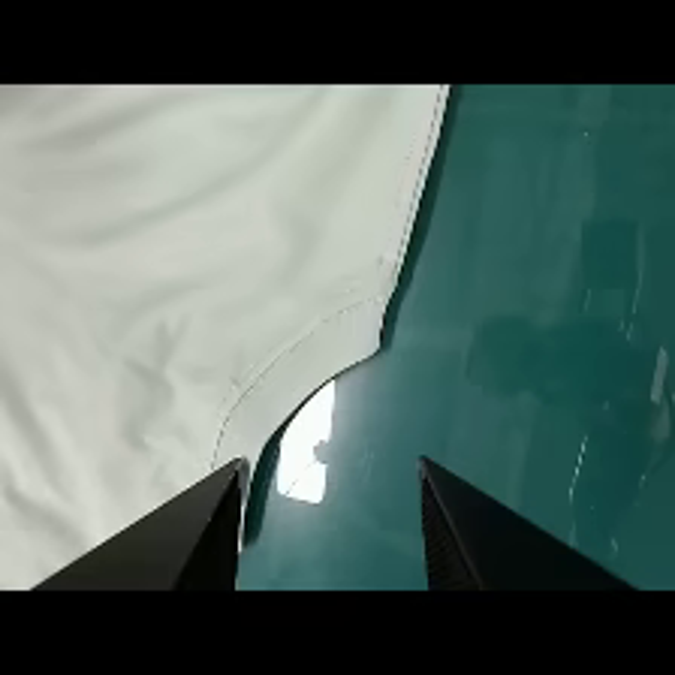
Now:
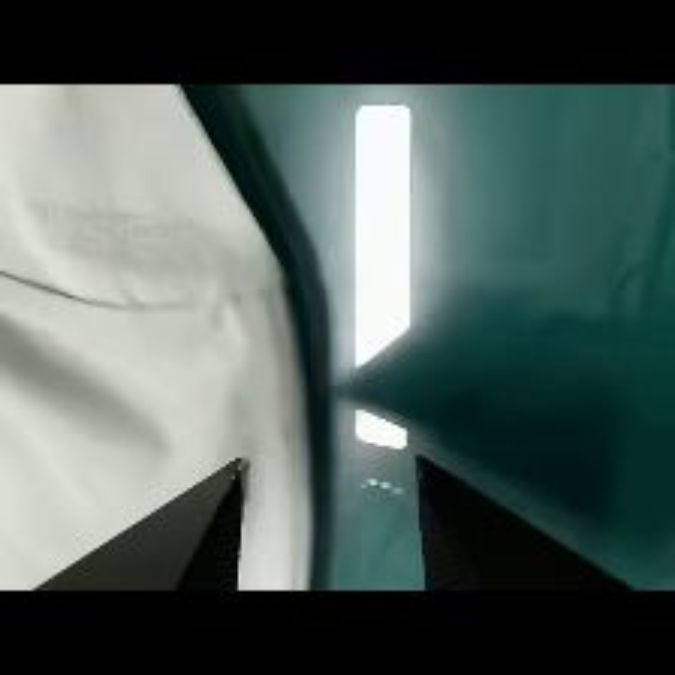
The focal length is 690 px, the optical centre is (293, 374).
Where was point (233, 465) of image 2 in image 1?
on the gripper
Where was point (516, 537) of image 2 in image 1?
on the gripper
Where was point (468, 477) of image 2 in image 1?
on the gripper
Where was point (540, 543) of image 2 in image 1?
on the gripper
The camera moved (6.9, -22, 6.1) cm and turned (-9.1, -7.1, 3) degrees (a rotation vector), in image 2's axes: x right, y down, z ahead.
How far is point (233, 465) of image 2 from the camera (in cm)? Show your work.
In image 1: it moves with the camera, so can't triangulate
Depth by eye ~ 16.1 cm
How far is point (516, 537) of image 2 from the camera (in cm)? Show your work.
In image 1: it moves with the camera, so can't triangulate
Depth by eye ~ 12.5 cm
